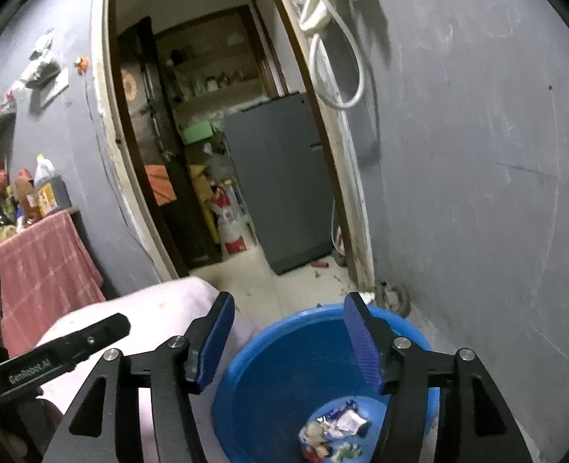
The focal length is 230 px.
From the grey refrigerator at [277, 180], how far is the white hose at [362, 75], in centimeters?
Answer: around 63.6 cm
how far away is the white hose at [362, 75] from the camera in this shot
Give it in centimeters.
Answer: around 53.8 cm
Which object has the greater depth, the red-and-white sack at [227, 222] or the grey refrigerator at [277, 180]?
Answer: the red-and-white sack
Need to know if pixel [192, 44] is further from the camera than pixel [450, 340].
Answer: yes
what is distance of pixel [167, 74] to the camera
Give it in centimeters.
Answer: around 144.2 cm
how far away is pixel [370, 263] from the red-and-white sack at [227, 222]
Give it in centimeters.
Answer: around 107.8 cm
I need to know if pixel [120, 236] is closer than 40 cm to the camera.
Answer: no
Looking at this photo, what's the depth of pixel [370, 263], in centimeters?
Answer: around 86.9 cm
